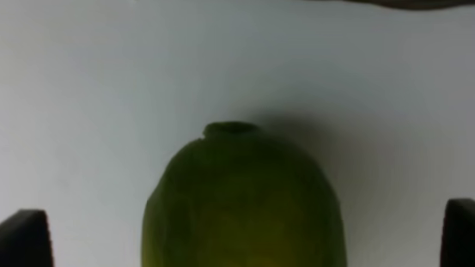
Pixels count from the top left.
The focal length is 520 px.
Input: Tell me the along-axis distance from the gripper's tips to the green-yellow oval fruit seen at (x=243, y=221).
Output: 0.5 in
